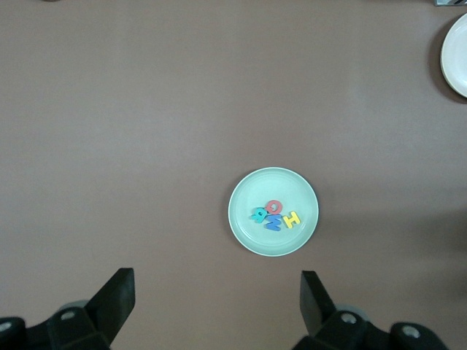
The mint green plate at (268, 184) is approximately 197 mm in width.
